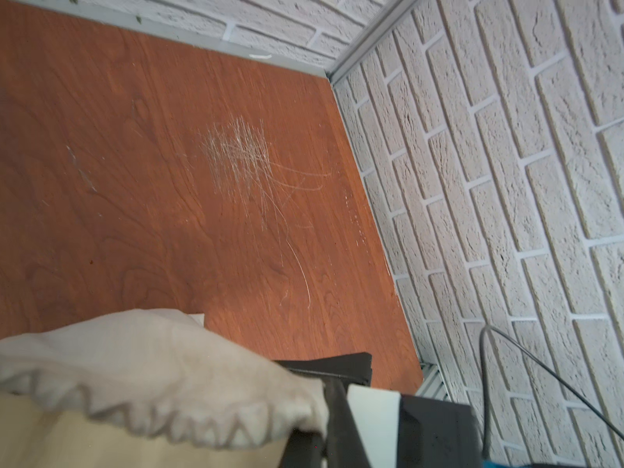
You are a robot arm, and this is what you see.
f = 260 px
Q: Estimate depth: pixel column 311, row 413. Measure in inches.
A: 3 inches or so.
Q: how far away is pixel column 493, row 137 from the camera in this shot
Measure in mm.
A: 457 millimetres from the camera.
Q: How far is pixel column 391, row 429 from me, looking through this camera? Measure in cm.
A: It's roughly 9 centimetres from the lens.
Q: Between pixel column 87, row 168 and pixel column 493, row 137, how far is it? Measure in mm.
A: Looks like 603 millimetres.
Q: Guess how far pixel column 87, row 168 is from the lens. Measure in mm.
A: About 313 millimetres from the camera.
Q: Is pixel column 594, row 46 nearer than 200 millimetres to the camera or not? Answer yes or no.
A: no
